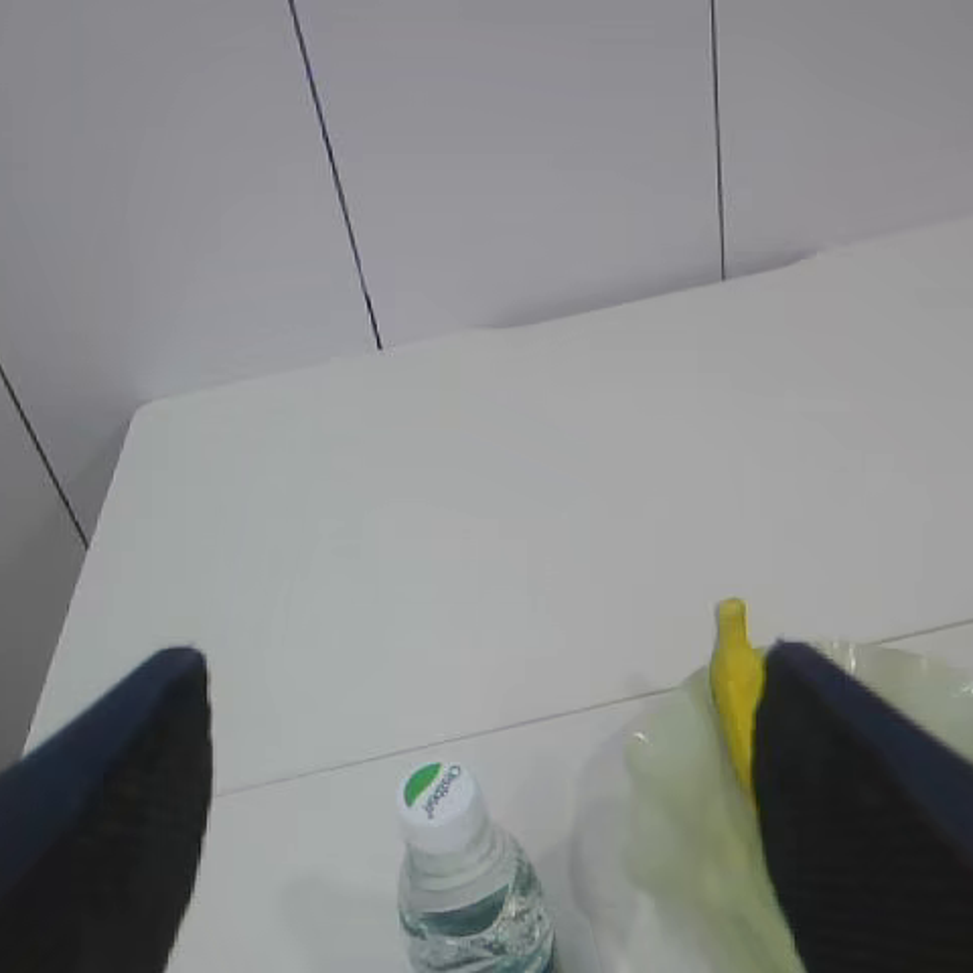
> What depth would a depth sensor at the camera report for the bottle cap (meters)?
0.369 meters.
> Can I get the width of the bottle cap (meters)?
0.030 meters.
